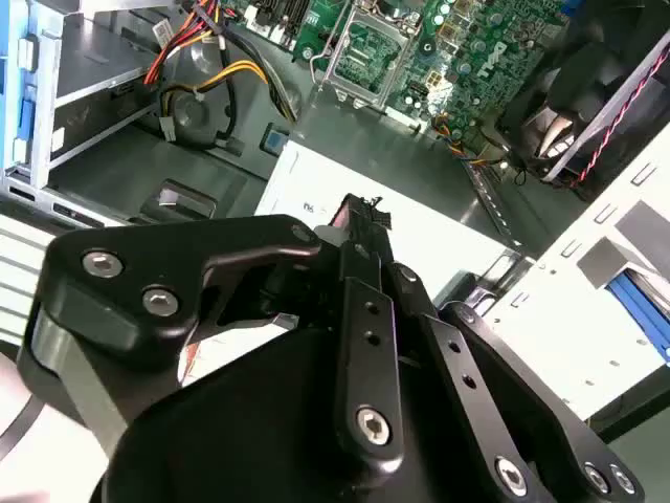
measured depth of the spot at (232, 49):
310 mm
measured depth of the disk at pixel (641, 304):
330 mm
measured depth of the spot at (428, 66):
299 mm
